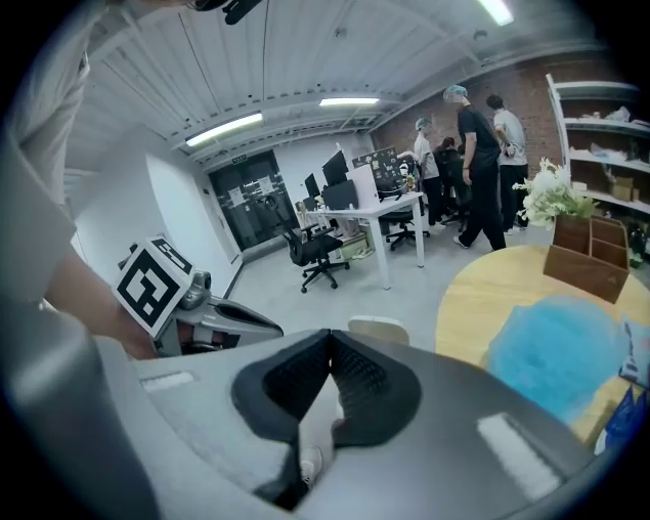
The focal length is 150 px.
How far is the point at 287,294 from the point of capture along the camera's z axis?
74.68 inches

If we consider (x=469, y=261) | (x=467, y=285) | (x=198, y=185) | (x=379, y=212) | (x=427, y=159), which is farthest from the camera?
(x=198, y=185)

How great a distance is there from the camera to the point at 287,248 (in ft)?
12.716

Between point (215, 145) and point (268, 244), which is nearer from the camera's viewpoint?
point (215, 145)

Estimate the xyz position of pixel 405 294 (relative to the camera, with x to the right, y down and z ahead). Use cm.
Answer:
(69.9, 30.2, 123.2)

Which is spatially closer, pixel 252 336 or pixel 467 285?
pixel 252 336

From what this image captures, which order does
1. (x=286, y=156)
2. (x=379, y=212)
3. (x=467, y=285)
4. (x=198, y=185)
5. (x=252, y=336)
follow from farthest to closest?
(x=286, y=156) → (x=198, y=185) → (x=379, y=212) → (x=467, y=285) → (x=252, y=336)

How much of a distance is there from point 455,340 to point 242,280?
3274 mm

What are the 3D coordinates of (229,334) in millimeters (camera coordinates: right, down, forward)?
(-102, 80, 142)

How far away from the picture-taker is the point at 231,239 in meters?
3.709

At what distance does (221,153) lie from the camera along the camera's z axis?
258.1 centimetres

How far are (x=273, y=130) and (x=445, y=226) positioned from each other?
12.503 feet

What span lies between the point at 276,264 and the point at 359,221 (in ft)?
6.030

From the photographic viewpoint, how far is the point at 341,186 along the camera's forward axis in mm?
1298

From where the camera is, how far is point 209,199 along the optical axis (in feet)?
9.896

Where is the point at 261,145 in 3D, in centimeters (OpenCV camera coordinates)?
(-159.8, -282.3, 315.0)

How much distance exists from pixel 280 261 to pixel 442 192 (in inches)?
126.11

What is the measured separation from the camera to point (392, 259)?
181.6 cm

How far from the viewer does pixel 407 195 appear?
1.207 metres

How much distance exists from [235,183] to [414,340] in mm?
4808

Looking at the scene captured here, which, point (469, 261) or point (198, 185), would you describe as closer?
point (469, 261)

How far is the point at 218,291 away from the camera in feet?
7.121

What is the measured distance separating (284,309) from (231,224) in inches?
136.08
